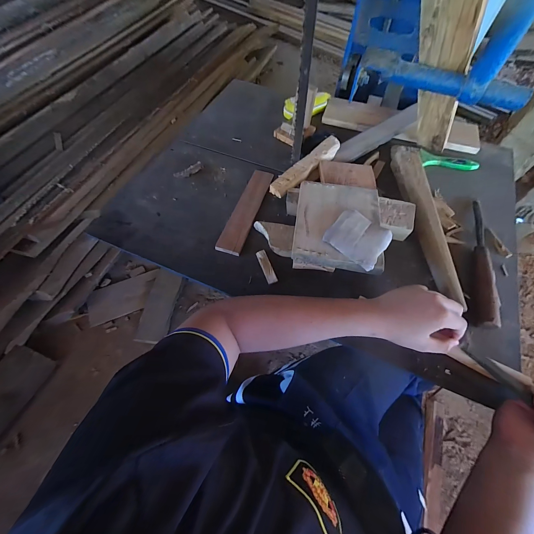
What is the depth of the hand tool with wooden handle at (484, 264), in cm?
48.5
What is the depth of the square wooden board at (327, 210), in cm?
45.3
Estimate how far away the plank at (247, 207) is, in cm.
53.6
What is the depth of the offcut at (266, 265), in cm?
47.3
